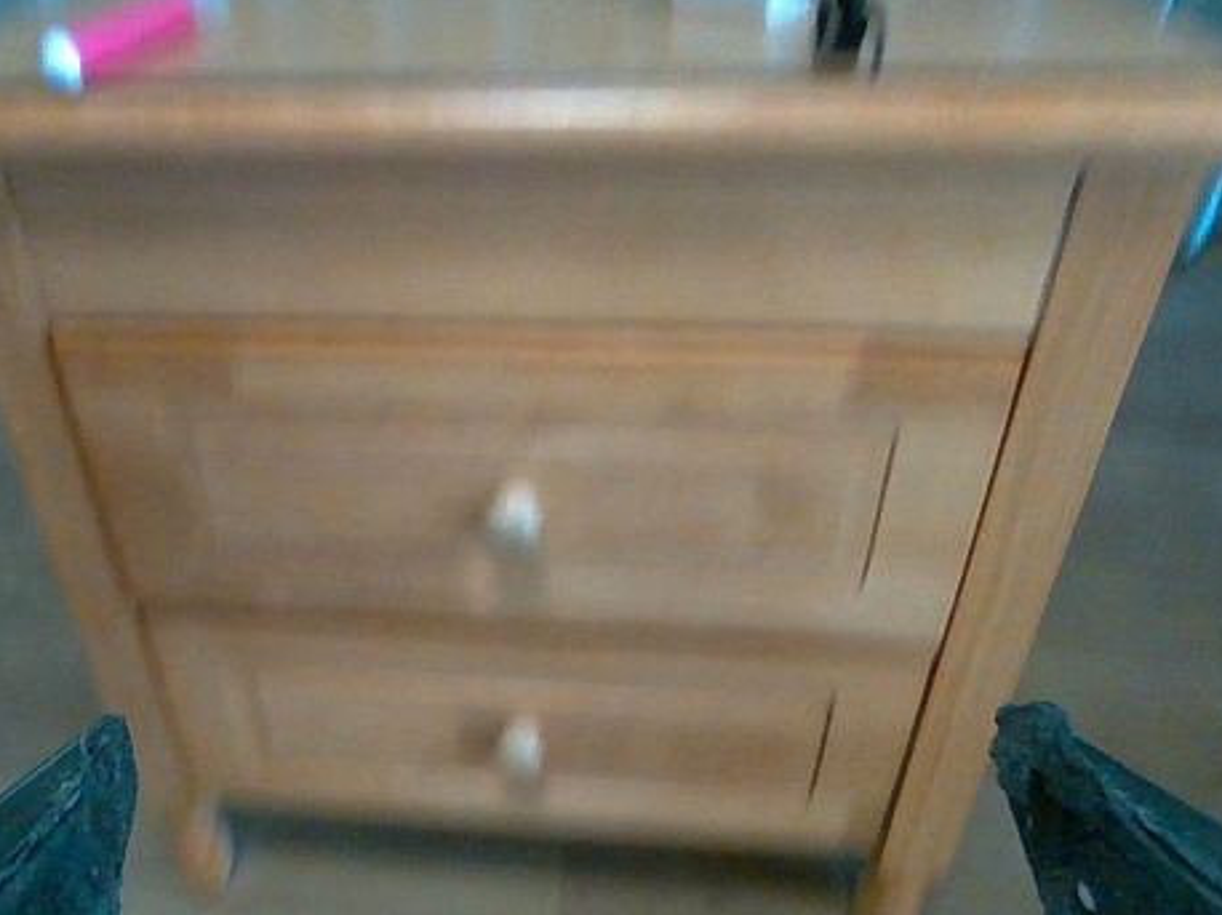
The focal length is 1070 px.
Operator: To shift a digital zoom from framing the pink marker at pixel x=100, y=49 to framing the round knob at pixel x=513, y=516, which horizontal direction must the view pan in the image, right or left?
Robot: right
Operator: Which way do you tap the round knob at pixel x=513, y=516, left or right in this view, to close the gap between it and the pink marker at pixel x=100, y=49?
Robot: left
